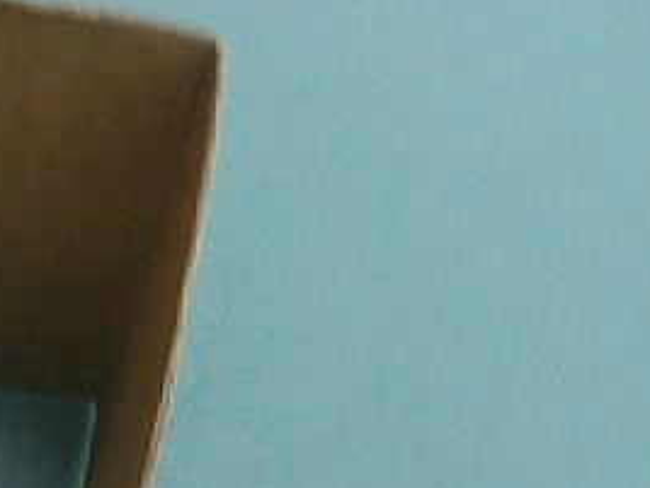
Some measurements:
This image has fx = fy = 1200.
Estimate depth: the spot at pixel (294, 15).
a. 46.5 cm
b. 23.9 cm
a
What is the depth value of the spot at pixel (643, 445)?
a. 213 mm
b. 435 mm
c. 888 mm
b
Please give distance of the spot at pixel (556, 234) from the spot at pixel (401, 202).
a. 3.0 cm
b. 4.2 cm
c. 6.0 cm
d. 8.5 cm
c
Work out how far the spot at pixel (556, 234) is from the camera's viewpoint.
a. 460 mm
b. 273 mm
a
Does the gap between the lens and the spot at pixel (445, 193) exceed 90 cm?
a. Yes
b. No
b
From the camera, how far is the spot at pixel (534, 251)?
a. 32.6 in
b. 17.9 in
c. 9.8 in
b
